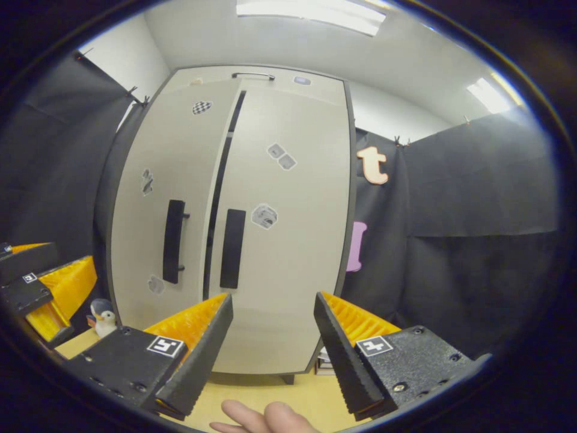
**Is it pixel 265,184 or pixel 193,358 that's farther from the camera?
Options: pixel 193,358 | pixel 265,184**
pixel 265,184

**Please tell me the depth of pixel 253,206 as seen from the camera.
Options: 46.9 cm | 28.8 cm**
28.8 cm

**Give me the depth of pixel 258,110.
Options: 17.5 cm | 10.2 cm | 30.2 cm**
30.2 cm

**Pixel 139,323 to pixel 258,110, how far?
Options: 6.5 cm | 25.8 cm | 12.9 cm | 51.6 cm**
51.6 cm

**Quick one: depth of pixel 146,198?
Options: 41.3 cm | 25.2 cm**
25.2 cm

